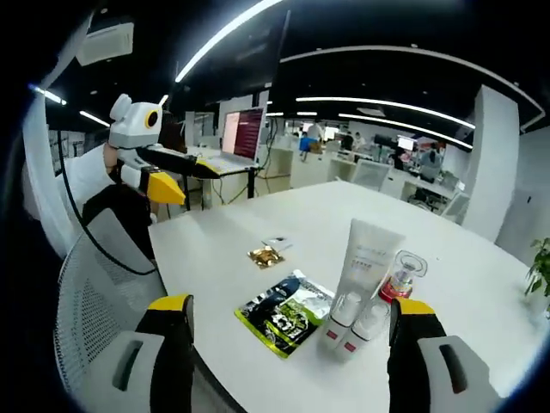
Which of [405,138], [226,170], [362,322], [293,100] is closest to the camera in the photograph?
[362,322]

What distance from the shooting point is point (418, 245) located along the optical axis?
486 mm

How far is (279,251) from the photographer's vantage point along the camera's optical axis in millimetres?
431

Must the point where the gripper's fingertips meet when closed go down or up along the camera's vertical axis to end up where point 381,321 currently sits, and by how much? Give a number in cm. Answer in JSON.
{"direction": "down", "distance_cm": 5.2}

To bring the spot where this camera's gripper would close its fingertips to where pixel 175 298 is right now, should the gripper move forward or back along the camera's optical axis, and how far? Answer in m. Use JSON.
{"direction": "back", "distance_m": 0.043}

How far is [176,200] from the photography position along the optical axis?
0.159 metres

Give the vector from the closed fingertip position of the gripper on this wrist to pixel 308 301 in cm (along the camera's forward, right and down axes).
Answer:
(16.3, 2.7, 9.7)

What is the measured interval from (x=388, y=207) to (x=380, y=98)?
4.417 metres

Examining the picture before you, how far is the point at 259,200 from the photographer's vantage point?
729 mm

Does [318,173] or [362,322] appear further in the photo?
[318,173]

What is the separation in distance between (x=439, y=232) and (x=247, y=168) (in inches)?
34.23

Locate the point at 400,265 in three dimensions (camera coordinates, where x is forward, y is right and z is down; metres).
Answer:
(0.152, 0.115, 0.051)

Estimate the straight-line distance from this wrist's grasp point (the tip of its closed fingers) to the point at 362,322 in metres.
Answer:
0.091

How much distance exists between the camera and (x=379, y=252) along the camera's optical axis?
16.7 centimetres

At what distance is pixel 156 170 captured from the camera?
16.0 centimetres

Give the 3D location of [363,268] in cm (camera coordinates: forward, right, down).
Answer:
(17.8, 8.4, 5.8)

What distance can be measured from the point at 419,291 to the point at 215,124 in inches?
207.74

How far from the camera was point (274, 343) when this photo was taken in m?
0.213

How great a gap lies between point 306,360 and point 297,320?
7.1 cm

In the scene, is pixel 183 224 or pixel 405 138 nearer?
pixel 183 224

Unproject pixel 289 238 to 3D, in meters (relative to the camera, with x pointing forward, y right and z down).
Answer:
(0.487, 0.008, 0.066)

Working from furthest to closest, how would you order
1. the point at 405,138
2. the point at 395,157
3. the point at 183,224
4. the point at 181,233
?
the point at 405,138 > the point at 395,157 > the point at 183,224 > the point at 181,233

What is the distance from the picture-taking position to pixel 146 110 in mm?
154

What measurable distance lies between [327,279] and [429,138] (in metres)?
5.589

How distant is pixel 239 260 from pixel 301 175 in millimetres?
2794

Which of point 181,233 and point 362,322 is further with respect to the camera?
point 181,233

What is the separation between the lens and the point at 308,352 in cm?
20.4
